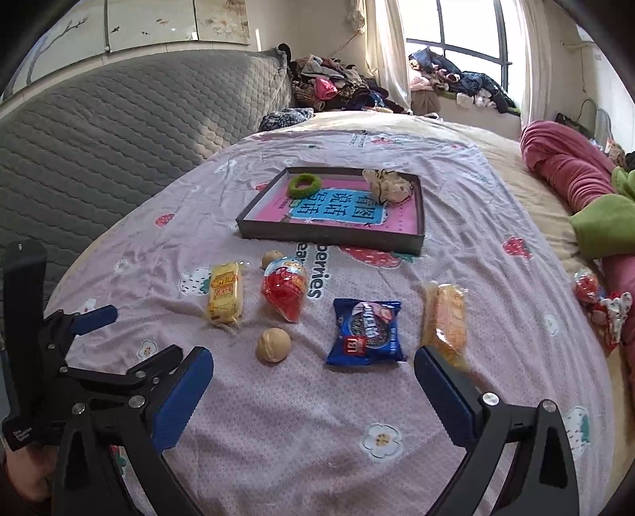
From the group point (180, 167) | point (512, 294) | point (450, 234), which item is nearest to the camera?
point (512, 294)

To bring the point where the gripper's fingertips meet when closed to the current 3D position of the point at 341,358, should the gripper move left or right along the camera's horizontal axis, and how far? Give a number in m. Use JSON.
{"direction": "right", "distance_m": 0.023}

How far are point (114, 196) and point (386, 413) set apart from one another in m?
0.84

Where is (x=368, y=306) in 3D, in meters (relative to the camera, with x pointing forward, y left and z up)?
(0.236, -0.053, -0.028)

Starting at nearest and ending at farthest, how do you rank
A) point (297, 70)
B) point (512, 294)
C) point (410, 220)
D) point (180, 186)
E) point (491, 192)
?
1. point (512, 294)
2. point (410, 220)
3. point (491, 192)
4. point (180, 186)
5. point (297, 70)

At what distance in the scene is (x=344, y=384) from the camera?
0.20 metres

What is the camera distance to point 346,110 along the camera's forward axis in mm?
1429

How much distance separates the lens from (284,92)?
4.404 ft

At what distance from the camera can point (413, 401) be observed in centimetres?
18.2

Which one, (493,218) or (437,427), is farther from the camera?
(493,218)

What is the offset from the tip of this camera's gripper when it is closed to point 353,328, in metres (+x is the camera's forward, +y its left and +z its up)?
(0.091, -0.034, -0.011)

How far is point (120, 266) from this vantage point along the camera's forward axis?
376mm

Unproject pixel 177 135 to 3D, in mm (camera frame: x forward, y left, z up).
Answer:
(703, 527, 543)

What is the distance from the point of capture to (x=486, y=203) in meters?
0.41

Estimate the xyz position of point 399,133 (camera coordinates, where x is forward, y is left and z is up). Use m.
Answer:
(0.869, -0.359, 0.620)

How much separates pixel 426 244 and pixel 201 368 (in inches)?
13.42

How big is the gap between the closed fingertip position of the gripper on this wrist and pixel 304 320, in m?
0.13

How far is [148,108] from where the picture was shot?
0.55 meters

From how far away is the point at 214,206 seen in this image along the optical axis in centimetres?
49.8

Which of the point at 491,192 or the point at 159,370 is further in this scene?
the point at 491,192

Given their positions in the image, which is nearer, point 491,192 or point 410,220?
point 410,220

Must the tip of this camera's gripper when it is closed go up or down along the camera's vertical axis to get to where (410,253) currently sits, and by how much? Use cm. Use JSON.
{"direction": "up", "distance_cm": 7.2}

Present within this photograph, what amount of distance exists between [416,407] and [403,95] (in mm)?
2614

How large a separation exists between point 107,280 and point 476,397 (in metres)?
0.55

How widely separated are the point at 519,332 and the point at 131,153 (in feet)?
3.33

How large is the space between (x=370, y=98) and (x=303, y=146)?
1.39 meters

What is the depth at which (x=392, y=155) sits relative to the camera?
590mm
